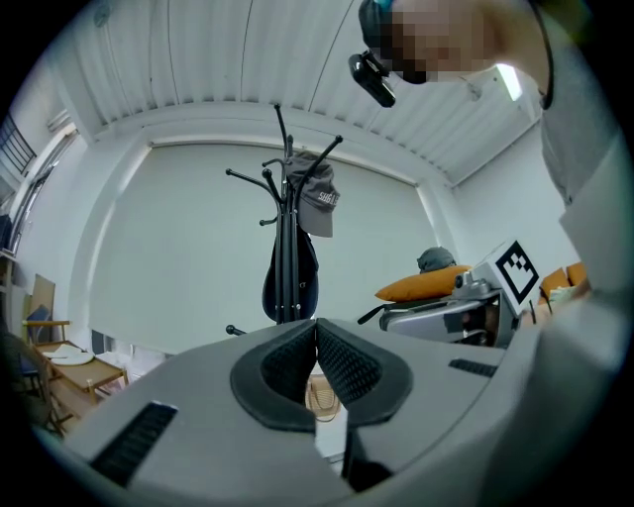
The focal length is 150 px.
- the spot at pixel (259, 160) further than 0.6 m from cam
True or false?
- True.
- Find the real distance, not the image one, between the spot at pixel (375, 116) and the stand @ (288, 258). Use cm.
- ~201.4 cm.
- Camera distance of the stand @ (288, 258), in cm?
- ~34.8 cm.
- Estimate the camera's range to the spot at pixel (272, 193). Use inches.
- ~13.1 in.
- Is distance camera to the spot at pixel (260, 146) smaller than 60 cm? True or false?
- False.
